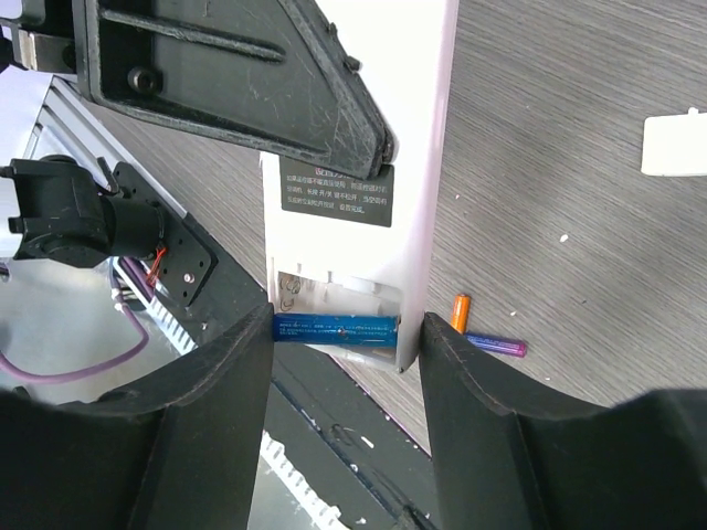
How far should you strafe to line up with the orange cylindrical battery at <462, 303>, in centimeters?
right by 8
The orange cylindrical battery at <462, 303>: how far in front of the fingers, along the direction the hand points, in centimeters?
10
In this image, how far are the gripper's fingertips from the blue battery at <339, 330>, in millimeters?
17
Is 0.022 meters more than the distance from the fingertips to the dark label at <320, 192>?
no
